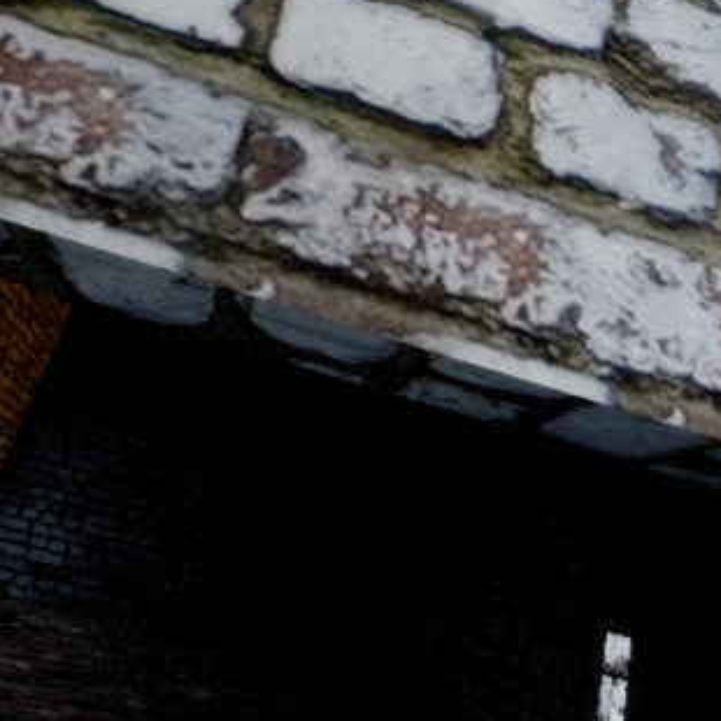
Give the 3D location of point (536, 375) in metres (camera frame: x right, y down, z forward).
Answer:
(0.25, 0.02, 1.03)

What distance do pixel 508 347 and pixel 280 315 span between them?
32cm

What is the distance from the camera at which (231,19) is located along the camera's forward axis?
3.50ft

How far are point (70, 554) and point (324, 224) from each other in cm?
1854

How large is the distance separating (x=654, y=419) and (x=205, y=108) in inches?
30.6

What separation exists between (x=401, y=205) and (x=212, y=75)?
0.33 metres

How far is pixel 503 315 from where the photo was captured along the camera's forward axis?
3.43ft

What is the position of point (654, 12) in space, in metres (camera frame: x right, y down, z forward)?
(0.54, -0.63, 1.23)

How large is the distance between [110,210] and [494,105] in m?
0.59

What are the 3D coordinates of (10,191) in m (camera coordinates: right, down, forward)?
(-0.43, -0.22, 0.96)

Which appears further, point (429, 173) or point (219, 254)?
point (429, 173)

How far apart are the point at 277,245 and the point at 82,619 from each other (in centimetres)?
1762

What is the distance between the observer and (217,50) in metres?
1.05

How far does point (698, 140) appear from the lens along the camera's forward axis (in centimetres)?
118

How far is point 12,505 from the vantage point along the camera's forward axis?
18004 mm

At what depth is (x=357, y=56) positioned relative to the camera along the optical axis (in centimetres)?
109

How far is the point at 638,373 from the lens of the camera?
106 cm

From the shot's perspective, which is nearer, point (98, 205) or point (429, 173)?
point (98, 205)

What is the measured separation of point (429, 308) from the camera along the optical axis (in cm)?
103

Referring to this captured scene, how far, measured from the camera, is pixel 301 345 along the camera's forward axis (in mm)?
1158
